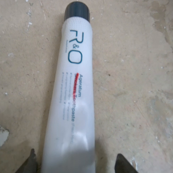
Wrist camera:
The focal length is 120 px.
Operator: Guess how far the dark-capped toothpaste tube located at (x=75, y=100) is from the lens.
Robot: Approximately 4 inches
